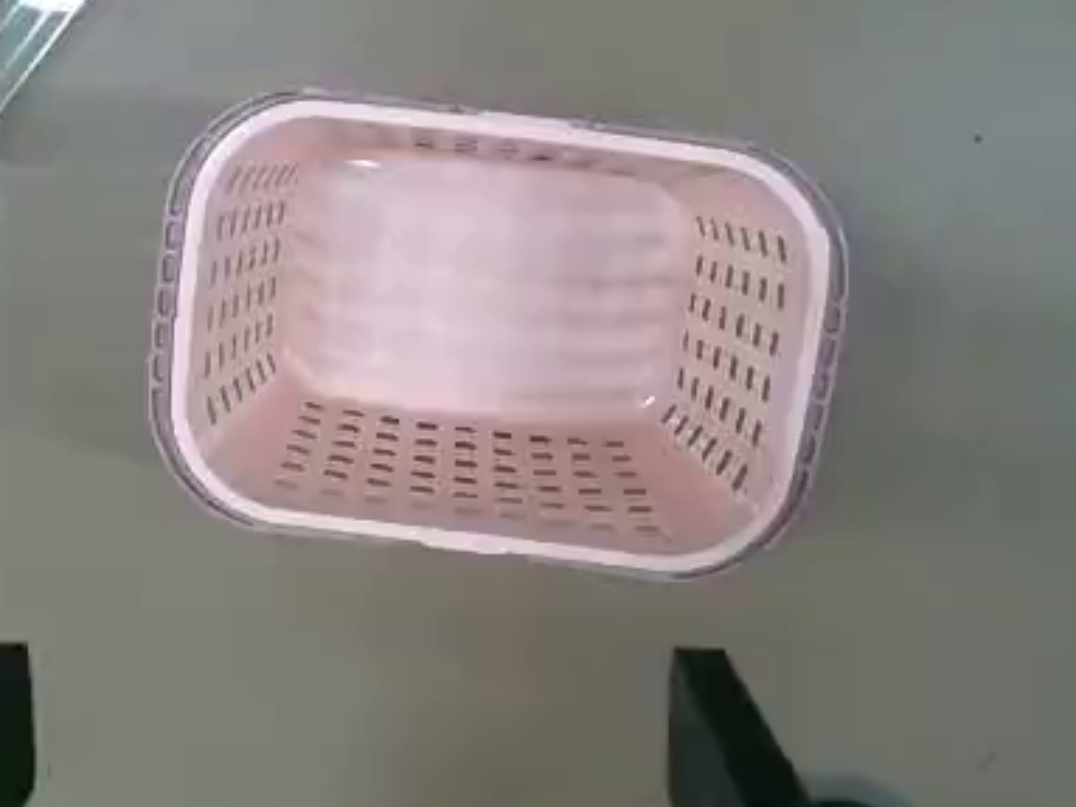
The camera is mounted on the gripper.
Let's figure out how wide the pink basket located at (467,465) is.
Answer:
roughly 20 cm
Please tell me how long the pink basket located at (467,465) is.
Answer:
roughly 30 cm
